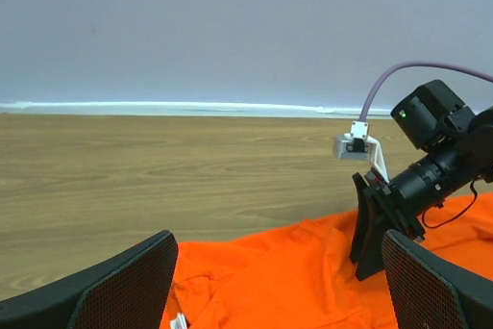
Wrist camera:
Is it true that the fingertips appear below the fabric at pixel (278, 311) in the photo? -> no
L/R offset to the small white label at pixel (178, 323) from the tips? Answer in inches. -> left 4.7 in
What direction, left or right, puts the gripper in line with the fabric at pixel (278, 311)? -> left
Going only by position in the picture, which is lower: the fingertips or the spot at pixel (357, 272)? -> the spot at pixel (357, 272)
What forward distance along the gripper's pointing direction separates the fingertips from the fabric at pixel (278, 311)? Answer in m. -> 0.093 m
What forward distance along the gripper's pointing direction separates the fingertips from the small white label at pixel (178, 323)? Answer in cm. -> 6.7 cm
